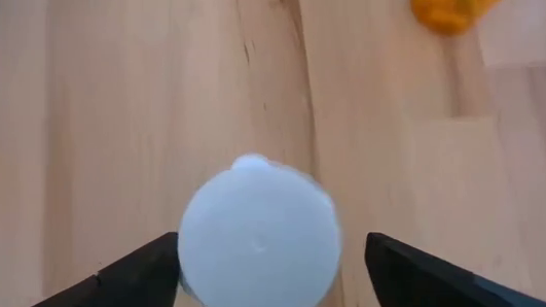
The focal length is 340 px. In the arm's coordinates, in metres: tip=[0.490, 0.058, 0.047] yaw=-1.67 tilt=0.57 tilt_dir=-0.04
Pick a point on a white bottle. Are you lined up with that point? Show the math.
White bottle: at (259, 242)
Spot straight below the gripper: (278, 243)
Offset right in the image: about -0.006 m
Offset up in the image: about -0.001 m
Image right, in the arm's axes = (cos(yaw), sin(yaw)) = (cos(-1.67), sin(-1.67)) = (-0.099, -0.995)
Image up, in the arm's axes = (-sin(yaw), cos(yaw)) = (0.995, -0.099)
Move = offset right * image right + offset up * image up = -0.006 * (-0.099, -0.995) + (-0.001) * (0.995, -0.099) = (0.000, 0.006) m
Goal = tip + move = (0.490, 0.058) + (0.000, 0.006) = (0.490, 0.064) m
Distance to move = sqrt(0.000^2 + 0.006^2) = 0.006 m
Lined up (within 0.02 m)? 0.006 < 0.02, so yes
